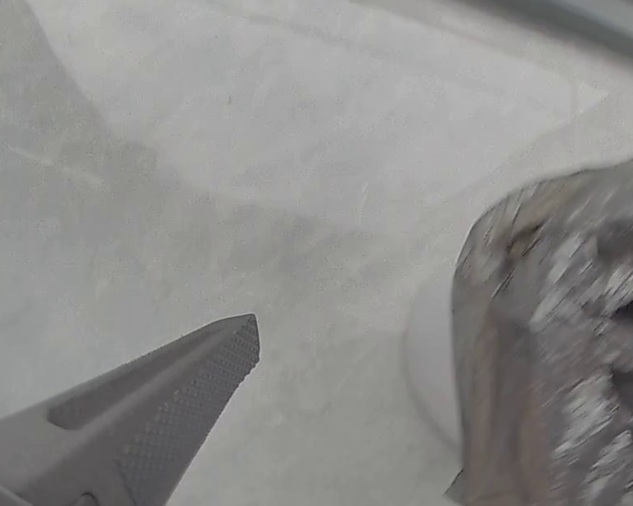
Give me the range from the camera to pixel (x=117, y=192). Measure in cm. Answer: 37.0 cm
depth of pixel (x=280, y=304)
Measure in cm. Answer: 37.7 cm
Is pixel (x=270, y=277) more distant from the camera than 70 cm? Answer: nope
depth from camera for pixel (x=296, y=1)
Measure in cm. Answer: 39.3 cm
Distance of pixel (x=509, y=55) from the lens? Measure in cm. Answer: 40.9 cm
Measure how far pixel (x=270, y=277) and pixel (x=413, y=259) are from each other. Measure in cm. Answer: 12.6 cm
need distance pixel (x=280, y=304) to pixel (x=296, y=1)
Measure in cm. Answer: 29.5 cm
How far does the camera sit from pixel (x=363, y=337)? Measure in cm. Answer: 37.9 cm
